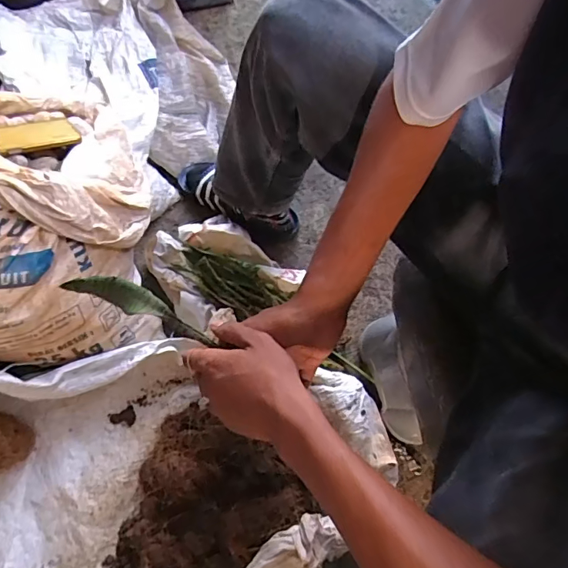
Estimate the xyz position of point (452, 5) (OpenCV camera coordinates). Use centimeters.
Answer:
(10.9, -18.0, 30.3)

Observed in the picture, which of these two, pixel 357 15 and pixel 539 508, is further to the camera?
pixel 357 15

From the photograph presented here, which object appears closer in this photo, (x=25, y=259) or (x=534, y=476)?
(x=534, y=476)

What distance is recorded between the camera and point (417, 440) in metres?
0.747

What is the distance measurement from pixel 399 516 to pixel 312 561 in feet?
1.008

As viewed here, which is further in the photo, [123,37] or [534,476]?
[123,37]

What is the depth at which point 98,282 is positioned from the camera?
546 millimetres

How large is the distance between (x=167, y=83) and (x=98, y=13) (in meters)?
0.213

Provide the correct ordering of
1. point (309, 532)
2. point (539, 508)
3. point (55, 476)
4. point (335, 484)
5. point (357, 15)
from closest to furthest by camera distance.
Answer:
1. point (335, 484)
2. point (539, 508)
3. point (357, 15)
4. point (309, 532)
5. point (55, 476)

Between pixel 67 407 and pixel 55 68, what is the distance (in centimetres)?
62.6

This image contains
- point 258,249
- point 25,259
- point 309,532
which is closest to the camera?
point 309,532

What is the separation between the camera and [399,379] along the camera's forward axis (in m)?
0.725

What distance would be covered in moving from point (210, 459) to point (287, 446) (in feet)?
1.252

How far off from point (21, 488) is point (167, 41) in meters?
0.858

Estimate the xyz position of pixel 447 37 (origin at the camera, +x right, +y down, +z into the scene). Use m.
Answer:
(0.110, -0.166, 0.314)

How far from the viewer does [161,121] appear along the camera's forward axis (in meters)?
0.916

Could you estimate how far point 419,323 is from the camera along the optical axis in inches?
24.16

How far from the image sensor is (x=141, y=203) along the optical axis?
765mm

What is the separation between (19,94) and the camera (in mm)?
770

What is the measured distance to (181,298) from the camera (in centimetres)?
78.9

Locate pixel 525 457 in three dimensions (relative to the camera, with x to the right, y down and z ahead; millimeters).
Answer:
(206, 148, 399)

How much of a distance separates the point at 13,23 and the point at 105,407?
0.756 metres

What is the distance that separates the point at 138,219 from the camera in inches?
29.42
